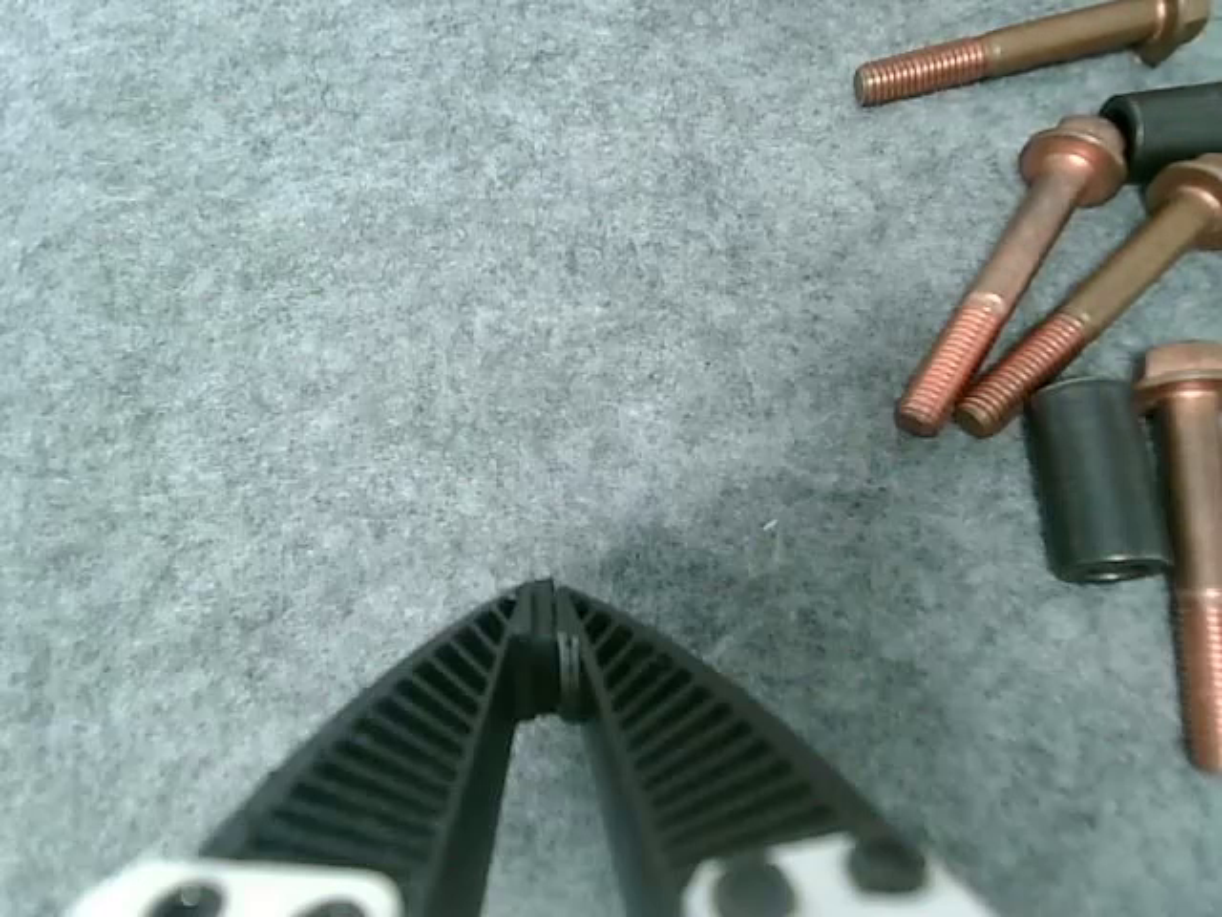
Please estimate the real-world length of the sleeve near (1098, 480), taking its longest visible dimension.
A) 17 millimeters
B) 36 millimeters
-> B) 36 millimeters
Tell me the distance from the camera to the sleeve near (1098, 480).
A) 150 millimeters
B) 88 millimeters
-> A) 150 millimeters
